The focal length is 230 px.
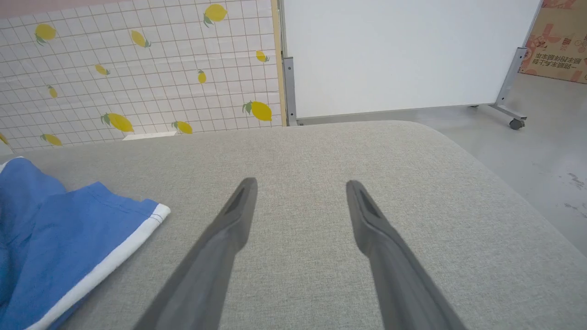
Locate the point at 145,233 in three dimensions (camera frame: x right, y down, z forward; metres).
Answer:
(-0.159, 0.075, 0.239)

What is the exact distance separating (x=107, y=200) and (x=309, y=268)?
268 millimetres

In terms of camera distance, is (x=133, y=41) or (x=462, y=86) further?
(x=462, y=86)

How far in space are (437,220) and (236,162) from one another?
0.929 ft

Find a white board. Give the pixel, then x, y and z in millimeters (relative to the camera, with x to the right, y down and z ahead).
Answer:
[404,54], at (507, -504, 1029)

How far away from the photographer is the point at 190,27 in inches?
29.59

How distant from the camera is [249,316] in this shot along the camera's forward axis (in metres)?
0.185

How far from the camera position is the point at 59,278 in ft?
0.639

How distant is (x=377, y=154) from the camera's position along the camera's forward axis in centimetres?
37.0

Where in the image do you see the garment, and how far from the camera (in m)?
(60, 243), 0.225 m

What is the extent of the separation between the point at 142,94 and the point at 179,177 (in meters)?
0.735

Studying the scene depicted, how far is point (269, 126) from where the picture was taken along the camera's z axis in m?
0.985

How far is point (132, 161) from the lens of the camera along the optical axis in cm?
37.6

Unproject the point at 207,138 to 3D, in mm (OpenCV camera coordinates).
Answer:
(-170, -51, 444)

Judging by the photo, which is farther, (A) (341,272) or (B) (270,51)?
(B) (270,51)

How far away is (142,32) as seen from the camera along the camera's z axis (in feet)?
2.441

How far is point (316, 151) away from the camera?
380mm

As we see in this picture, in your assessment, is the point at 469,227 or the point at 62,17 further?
the point at 62,17

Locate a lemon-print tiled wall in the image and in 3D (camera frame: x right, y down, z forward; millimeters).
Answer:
(137, 68), at (-570, -350, 808)

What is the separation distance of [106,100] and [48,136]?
351 millimetres
